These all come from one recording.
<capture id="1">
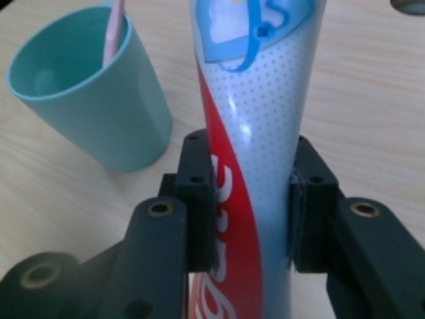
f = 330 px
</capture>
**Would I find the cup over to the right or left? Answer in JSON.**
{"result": "left"}

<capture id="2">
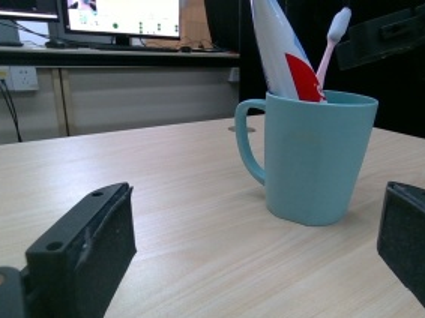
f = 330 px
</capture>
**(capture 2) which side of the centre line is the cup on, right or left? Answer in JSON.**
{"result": "right"}

